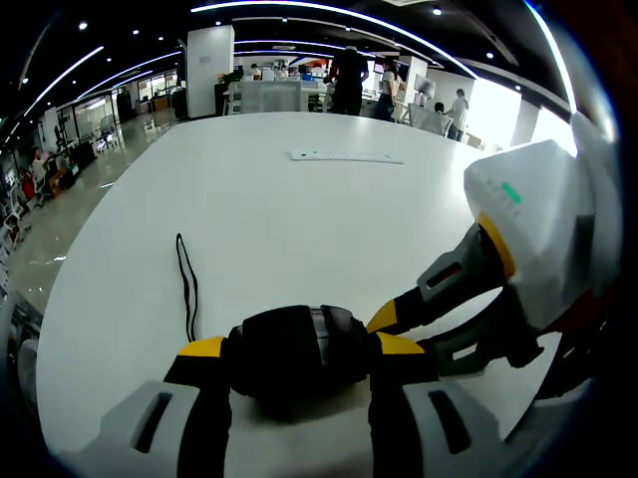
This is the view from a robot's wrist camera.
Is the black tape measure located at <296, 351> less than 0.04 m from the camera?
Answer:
no
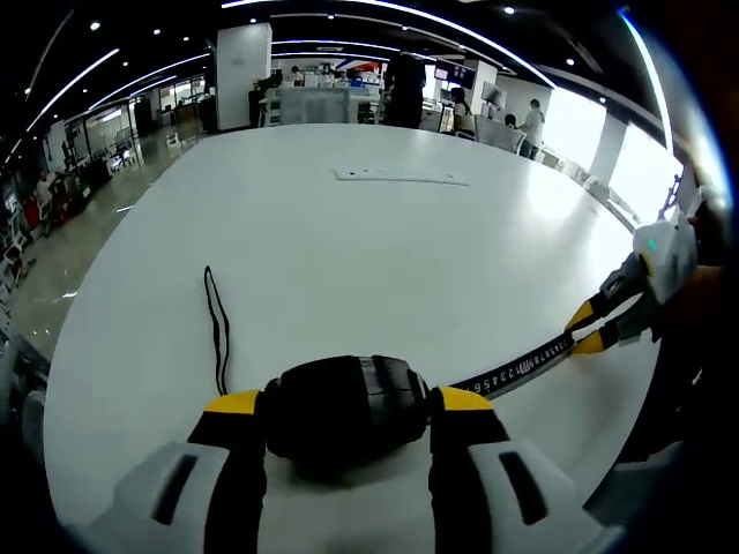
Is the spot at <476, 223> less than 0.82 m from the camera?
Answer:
yes
